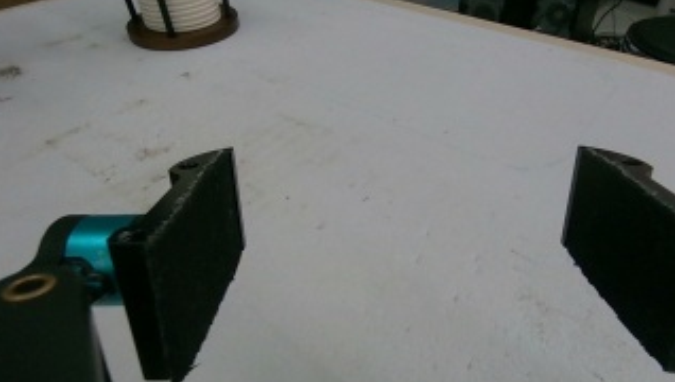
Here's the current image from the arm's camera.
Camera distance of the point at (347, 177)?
about 277 mm
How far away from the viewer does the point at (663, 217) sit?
about 75 mm
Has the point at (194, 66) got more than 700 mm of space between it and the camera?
no
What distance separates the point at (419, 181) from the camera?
about 270 mm
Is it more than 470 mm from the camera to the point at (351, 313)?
no
